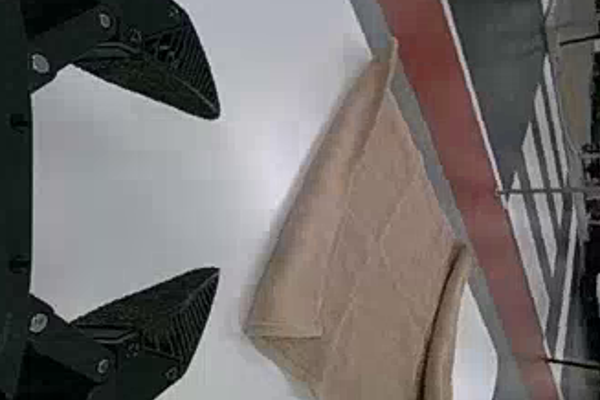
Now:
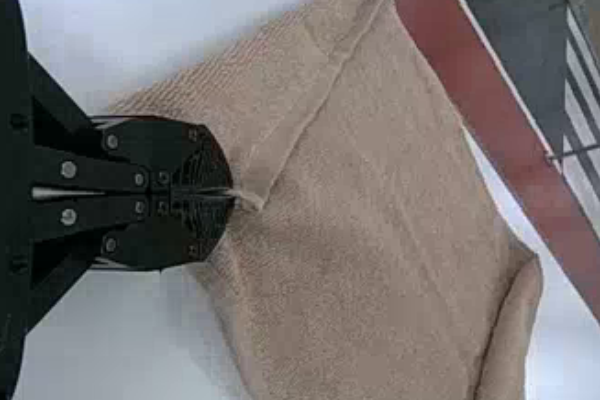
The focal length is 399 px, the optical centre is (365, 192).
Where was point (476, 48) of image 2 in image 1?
[456, 78]
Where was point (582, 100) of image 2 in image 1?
[539, 144]
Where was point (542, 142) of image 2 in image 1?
[495, 176]
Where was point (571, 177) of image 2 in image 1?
[514, 212]
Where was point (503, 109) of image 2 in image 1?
[468, 138]
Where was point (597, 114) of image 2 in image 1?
[549, 160]
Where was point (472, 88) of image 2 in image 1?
[444, 115]
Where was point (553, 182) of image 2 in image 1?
[496, 213]
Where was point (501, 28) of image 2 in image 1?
[483, 63]
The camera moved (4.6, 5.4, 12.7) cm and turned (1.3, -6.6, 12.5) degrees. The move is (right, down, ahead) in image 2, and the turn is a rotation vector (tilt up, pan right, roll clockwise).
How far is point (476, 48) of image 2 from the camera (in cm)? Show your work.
Same point in image 1: (456, 78)
Lens distortion: small
Corrected for the turn = (456, 78) rotated by (-1.3, 6.6, -12.5) degrees = (478, 62)
Disparity in y = 62 - 48 = 14 px
Pixels from centre = 62 - 192 = -130 px
Depth = (focal length × move down - pixels from centre × move ahead) / disparity = (399 × 5.4 - (-130) × 12.7) / 14 = (2154.6 - (-1651)) / 14 = 3805.6 / 14 = 271.8 cm
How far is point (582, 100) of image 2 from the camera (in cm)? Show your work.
Same point in image 1: (539, 144)
Lens distortion: small
Corrected for the turn = (539, 144) rotated by (-1.3, 6.6, -12.5) degrees = (581, 107)
Disparity in y = 107 - 100 = 7 px, too small to triangulate
Estimated depth ≈ 480.4 cm
